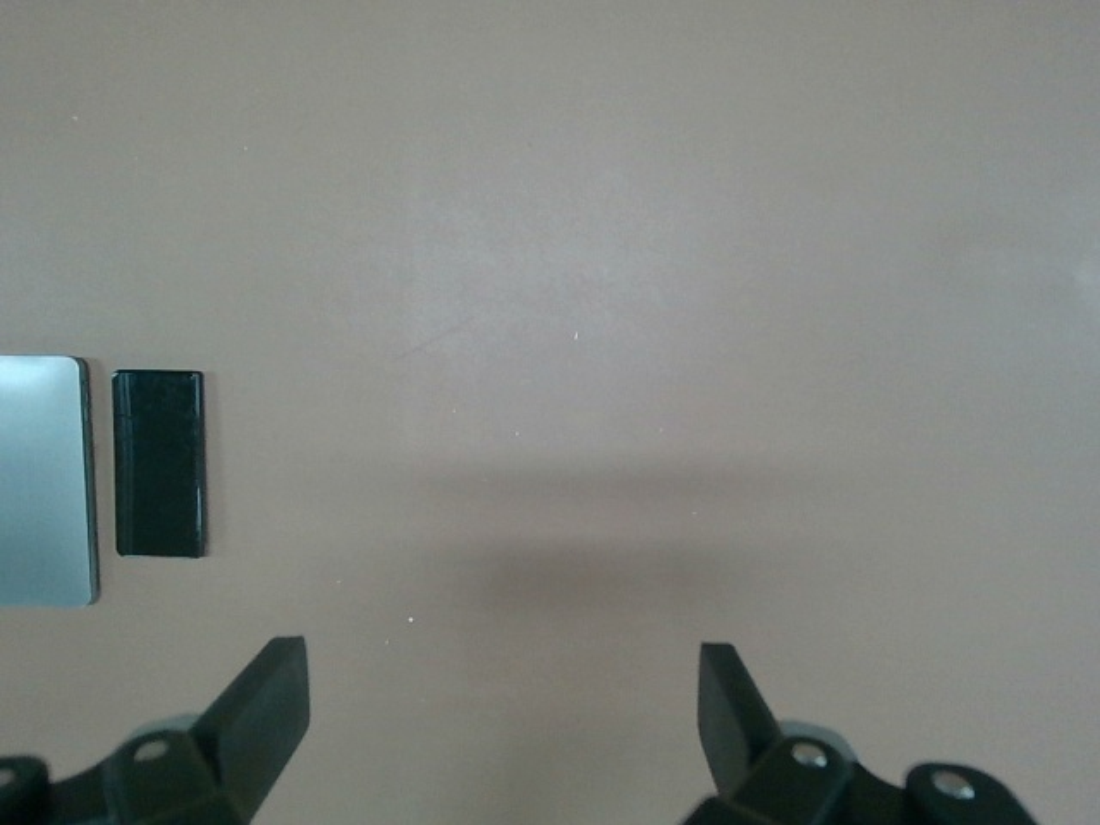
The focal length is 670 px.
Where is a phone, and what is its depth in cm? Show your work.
Position in the image: (158, 403)
Edge pixels: (157, 371), (162, 556)
Apparent span = √((162 − 157)² + (556 − 371)²) = 185 px
Real span ≈ 15.7 cm
Depth = focal length × real span ÷ apparent span = 670 × 15.7 ÷ 185 = 56.9 cm
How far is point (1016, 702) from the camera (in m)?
0.566
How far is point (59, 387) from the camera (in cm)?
54.4
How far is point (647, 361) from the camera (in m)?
0.545
